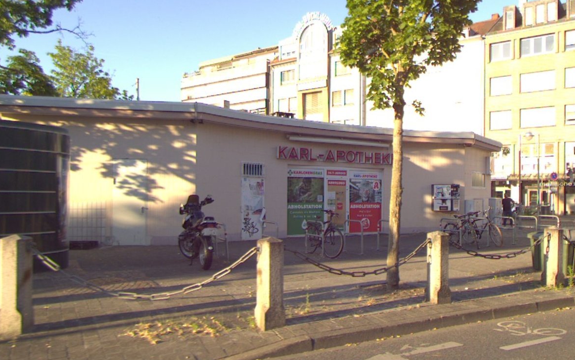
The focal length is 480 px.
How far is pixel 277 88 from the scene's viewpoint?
60897 mm

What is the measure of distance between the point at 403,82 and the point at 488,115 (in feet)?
133

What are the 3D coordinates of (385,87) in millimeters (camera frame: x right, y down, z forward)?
(1583, -1414, 7648)

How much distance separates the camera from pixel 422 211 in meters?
19.4

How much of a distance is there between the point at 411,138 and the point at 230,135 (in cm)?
779

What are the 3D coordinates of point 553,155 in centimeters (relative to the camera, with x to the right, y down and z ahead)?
(2369, -215, 4119)

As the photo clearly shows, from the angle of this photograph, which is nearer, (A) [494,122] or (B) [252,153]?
(B) [252,153]

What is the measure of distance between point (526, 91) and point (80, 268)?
43.2 m

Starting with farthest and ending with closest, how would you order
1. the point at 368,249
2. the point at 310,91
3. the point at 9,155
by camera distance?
the point at 310,91
the point at 368,249
the point at 9,155

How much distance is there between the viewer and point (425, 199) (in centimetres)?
1942

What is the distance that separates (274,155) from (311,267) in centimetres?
756

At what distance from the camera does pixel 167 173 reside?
47.6 ft

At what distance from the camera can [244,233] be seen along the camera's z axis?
52.2ft

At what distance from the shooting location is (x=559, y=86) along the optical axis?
41.0m

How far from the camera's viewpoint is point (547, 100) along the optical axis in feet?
137

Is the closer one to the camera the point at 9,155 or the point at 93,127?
the point at 9,155

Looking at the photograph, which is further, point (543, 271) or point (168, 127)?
point (168, 127)

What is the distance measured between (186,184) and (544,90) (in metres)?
38.5

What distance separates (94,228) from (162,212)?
1.90m

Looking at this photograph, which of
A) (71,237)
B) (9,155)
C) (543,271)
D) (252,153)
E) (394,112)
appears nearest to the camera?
(394,112)

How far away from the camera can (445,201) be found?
19.1 m

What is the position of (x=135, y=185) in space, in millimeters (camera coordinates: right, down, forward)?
(-4368, 153, 14374)

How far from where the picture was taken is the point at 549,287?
784cm
